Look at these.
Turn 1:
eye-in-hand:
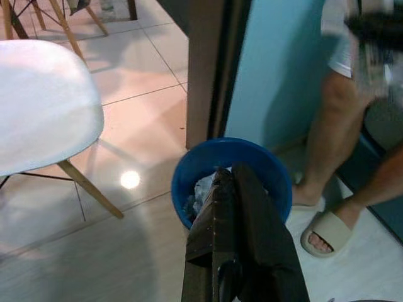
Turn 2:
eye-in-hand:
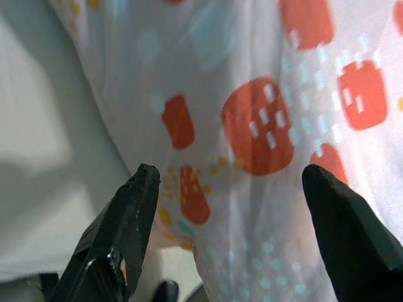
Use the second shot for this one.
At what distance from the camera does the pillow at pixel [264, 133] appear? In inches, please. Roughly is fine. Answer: 5
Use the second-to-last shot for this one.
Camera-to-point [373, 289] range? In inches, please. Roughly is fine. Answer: 31
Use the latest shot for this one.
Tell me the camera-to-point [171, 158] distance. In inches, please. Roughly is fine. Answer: 6
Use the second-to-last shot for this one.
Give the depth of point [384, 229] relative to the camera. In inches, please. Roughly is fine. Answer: 35
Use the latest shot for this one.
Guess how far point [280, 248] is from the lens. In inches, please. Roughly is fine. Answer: 5
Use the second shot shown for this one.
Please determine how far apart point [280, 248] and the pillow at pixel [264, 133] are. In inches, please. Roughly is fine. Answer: 2
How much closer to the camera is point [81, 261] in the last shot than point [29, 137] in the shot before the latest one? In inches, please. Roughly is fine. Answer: 18
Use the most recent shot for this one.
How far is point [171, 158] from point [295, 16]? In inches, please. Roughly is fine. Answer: 4
